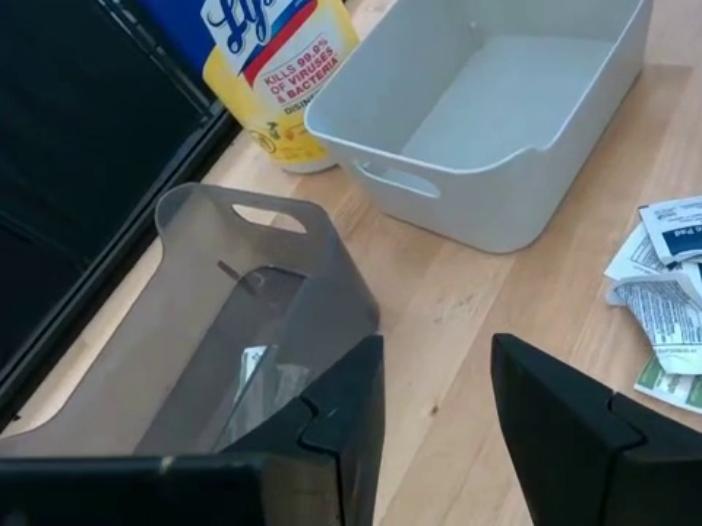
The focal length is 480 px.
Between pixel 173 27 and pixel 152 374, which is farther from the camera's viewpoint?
pixel 152 374

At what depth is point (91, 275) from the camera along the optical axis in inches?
16.04

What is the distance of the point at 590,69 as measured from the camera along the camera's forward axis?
302 millimetres

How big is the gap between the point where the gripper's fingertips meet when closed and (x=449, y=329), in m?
0.15

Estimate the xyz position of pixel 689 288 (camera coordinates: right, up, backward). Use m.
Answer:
(0.144, -0.011, -0.188)

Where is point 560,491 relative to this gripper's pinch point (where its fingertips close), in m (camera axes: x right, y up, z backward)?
(0.013, -0.015, 0.038)

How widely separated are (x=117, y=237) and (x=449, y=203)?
30.7cm

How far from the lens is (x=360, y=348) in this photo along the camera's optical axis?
98 mm

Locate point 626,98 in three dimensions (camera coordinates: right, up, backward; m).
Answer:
(0.172, 0.103, -0.282)

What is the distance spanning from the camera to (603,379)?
20.7cm

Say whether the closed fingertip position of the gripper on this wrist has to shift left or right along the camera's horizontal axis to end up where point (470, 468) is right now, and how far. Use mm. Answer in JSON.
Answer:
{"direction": "right", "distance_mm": 36}

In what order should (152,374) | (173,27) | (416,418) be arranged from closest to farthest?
(416,418) → (173,27) → (152,374)

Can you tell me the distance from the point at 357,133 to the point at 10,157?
1397mm

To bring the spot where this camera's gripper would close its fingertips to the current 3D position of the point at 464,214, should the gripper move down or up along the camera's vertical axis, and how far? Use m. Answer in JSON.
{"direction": "up", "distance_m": 0.045}

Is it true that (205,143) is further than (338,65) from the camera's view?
Yes

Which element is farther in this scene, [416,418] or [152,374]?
[152,374]

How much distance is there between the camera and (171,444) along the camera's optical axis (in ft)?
0.98

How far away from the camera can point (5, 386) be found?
380 mm

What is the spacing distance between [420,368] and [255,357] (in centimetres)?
10.7

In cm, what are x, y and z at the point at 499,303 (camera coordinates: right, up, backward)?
(8.0, -2.2, -25.0)

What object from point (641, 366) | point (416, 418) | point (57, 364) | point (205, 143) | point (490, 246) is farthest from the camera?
point (205, 143)

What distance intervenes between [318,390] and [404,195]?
199 millimetres

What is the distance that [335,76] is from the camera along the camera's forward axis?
286mm

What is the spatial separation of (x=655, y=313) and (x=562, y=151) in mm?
88

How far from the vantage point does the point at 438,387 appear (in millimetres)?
240

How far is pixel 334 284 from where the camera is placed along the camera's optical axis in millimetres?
230

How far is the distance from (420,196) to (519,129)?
104mm
